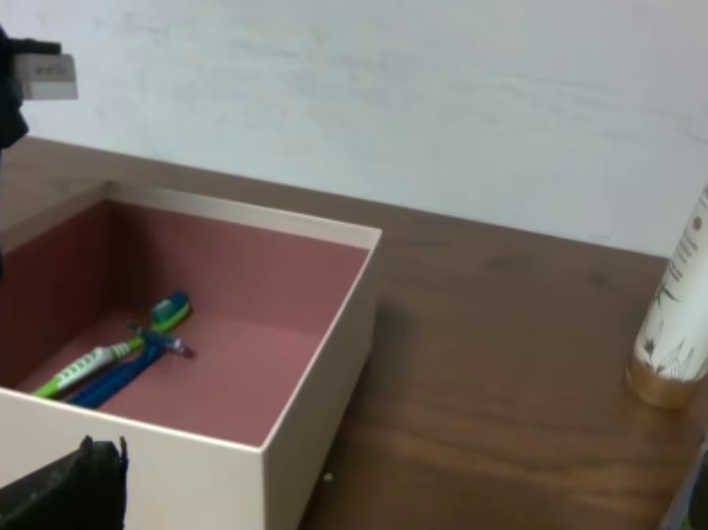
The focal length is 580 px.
Q: What's the lateral misalignment of the toothbrush near column 171, row 310 relative to the jaws in cm?
A: Left by 15.9 cm
Q: How far does the hand have to reach forward to get level with the toothbrush near column 171, row 310 in cm?
A: 27.1 cm
